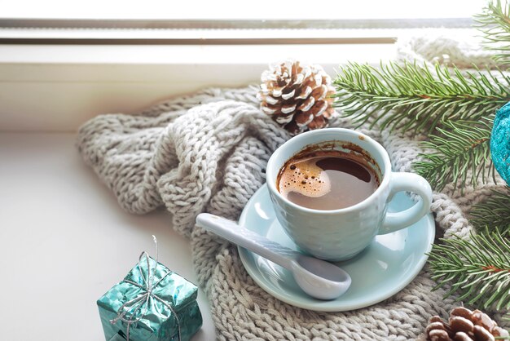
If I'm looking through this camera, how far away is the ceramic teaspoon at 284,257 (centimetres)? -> approx. 63.6 cm
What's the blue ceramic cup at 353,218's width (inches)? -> approx. 3.4 in
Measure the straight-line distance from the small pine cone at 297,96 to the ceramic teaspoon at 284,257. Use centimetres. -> approx. 13.7 cm
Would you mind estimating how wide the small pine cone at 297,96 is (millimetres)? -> approx. 63 mm
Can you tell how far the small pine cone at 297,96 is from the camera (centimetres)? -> approx. 70.6 cm
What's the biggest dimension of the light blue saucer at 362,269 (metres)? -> approx. 0.129 m
